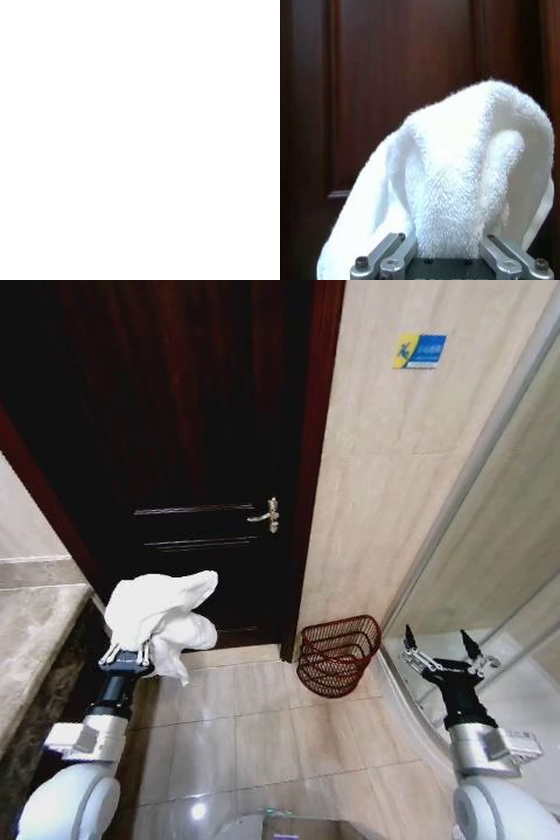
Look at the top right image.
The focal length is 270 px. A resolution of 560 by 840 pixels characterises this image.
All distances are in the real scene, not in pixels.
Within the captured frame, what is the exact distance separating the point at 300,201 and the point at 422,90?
1.267ft

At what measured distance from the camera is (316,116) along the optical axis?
71.7 centimetres

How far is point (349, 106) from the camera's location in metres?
0.731

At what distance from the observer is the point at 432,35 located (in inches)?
29.85

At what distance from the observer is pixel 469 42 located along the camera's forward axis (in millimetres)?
763

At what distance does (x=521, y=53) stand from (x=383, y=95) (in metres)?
0.404

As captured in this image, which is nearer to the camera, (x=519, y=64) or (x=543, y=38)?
(x=543, y=38)

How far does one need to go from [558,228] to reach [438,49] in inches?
18.54

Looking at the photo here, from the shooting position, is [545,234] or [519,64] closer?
[545,234]

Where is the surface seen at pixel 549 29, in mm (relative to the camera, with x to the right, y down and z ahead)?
(330, -212, 677)

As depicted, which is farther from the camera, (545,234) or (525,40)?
(525,40)

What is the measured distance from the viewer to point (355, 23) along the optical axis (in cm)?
74.3

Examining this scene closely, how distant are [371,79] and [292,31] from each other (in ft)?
0.738

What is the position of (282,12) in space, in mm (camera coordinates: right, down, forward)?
(-361, -250, 712)

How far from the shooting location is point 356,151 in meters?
0.724

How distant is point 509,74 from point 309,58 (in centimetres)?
55.2

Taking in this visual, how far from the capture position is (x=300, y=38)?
28.54 inches

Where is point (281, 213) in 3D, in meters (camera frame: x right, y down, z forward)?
(-0.346, 0.138, 0.678)

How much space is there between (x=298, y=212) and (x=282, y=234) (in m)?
0.053

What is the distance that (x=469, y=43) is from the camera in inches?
30.05

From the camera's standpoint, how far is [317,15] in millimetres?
734
